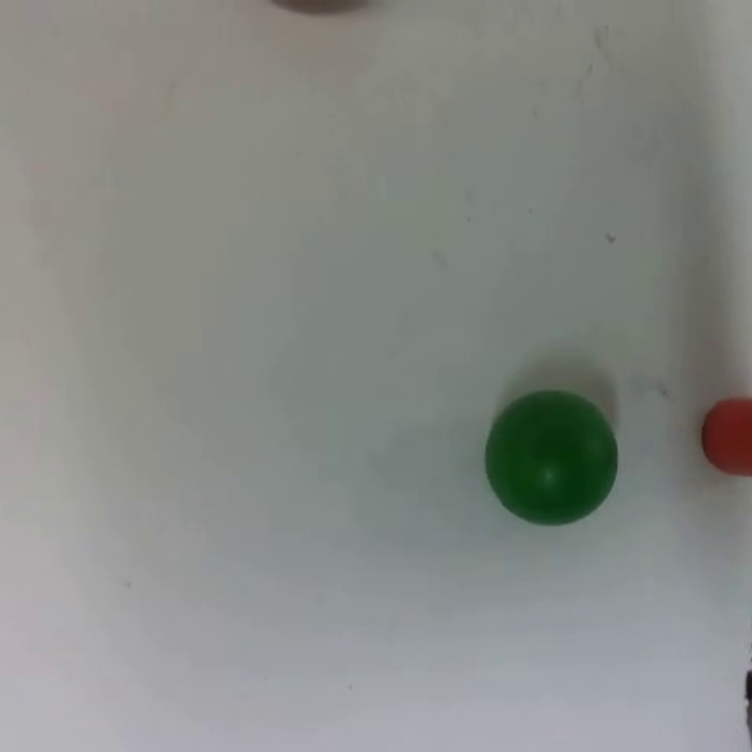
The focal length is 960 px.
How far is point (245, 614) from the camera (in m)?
0.31
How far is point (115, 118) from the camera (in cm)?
30.1
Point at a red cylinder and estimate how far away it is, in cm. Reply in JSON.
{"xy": [740, 439], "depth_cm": 33.4}
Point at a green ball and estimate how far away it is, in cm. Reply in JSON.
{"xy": [552, 455], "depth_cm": 29.8}
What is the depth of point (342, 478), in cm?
31.7
